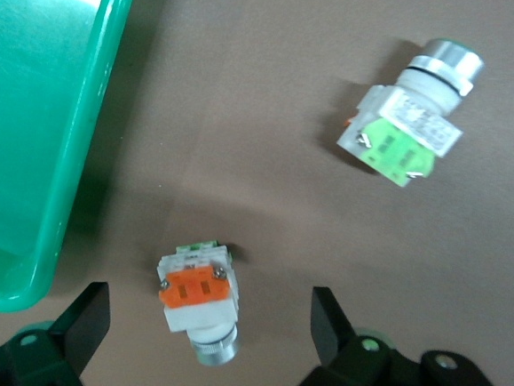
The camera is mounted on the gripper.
- Identify whether the end effector should move up or down in the wrist image to point at the green tray @ (8, 92).
- Up
- Tell the distance of the fingers tips to the orange block @ (200, 301). [centimeters]
- 1.2 centimeters
- How far should I advance the hand so its fingertips are level with the green tray @ (8, 92)? [centimeters]
- 2.0 centimeters
- Which direction and how far sideways to align the fingertips with the green tray @ (8, 92)? [centimeters]
- 10.5 centimeters left
